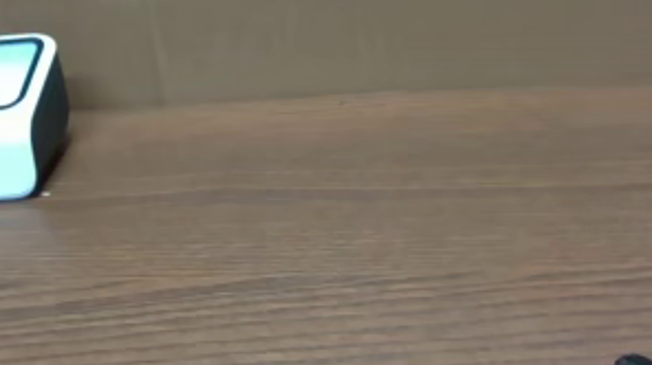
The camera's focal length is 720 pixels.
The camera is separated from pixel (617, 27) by 23.7 inches.
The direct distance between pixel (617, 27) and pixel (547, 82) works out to 2.8 inches.
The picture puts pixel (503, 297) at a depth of 15.4 inches.
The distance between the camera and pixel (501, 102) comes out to 23.7 inches.
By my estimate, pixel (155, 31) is 24.1 inches from the camera.
